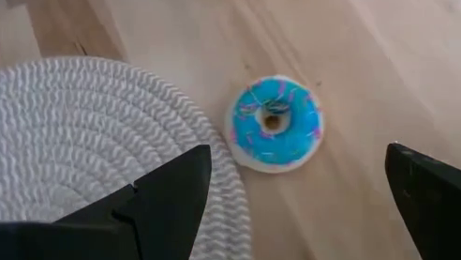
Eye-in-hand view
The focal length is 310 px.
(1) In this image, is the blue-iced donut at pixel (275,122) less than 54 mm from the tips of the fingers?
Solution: yep
